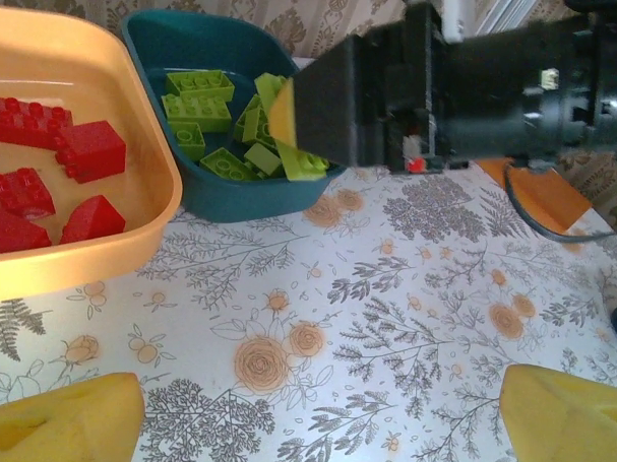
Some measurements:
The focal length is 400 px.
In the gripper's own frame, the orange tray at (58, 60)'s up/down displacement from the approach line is 2.6 inches up.
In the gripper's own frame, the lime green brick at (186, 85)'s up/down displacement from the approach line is 1.6 inches up.
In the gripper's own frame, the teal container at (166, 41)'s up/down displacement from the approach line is 3.3 inches up.
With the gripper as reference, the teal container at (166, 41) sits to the left.
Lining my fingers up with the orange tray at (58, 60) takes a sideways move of 9.1 inches left.
